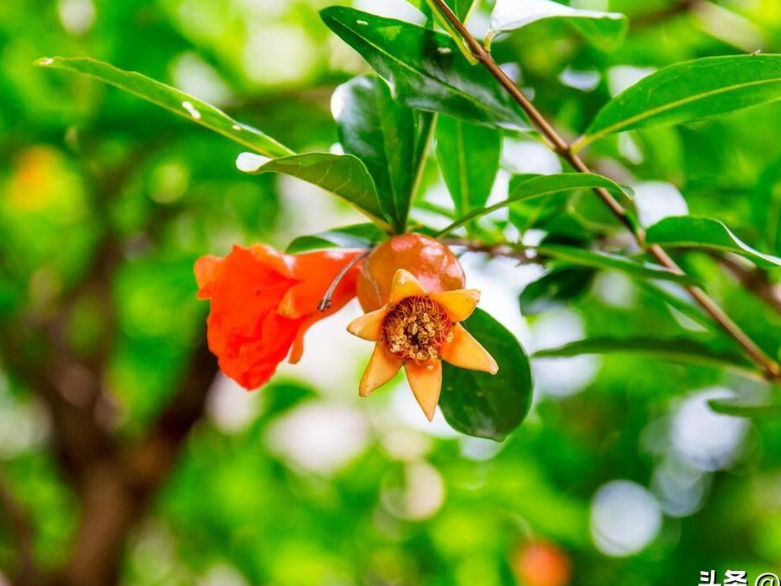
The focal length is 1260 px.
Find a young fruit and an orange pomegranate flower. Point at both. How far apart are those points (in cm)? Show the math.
Young fruit: pixel (410, 260), depth ~ 28.0 cm
Orange pomegranate flower: pixel (267, 305), depth ~ 29.3 cm
Difference across the image ~ 3.5 cm
Depth difference = 29.3 - 28.0 = 1.3 cm
Total distance = sqrt(difference across the image**2 + depth difference**2) = sqrt(3.5**2 + 1.3**2) = 3.7 cm
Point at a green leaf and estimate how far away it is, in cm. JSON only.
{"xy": [705, 91], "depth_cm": 29.0}
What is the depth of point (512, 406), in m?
0.304
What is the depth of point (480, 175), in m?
0.328
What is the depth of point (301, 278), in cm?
29.5
